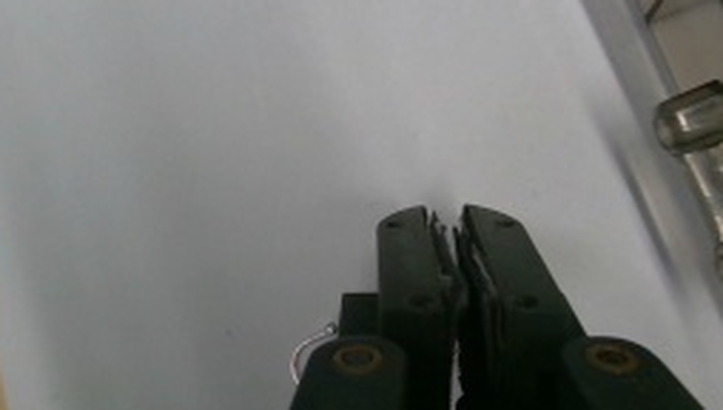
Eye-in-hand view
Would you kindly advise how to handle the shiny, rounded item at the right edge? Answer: Gently, in case it is fragile
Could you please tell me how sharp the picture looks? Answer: Rather soft and slightly blurry
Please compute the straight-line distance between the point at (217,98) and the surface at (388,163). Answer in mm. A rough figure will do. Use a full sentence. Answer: The surface at (388,163) lies at a distance from the point at (217,98) of about 38 mm.
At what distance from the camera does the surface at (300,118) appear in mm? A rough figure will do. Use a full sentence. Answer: The z-distance from the camera to the surface at (300,118) is 126 mm.
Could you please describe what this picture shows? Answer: A black two-fingered gripper is over a plain pale surface, with a thin curved silvery wire beside it and a metallic edge and a shiny rounded object at the right.
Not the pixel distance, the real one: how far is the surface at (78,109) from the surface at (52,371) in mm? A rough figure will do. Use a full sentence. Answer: A string stretched from the surface at (78,109) to the surface at (52,371) would measure 54 mm.
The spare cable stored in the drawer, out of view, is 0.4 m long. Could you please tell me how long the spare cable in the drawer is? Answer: The spare cable is 0.4 m long.
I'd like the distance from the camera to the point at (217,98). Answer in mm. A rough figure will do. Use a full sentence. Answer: Measured from the camera, the point at (217,98) is 129 mm away.
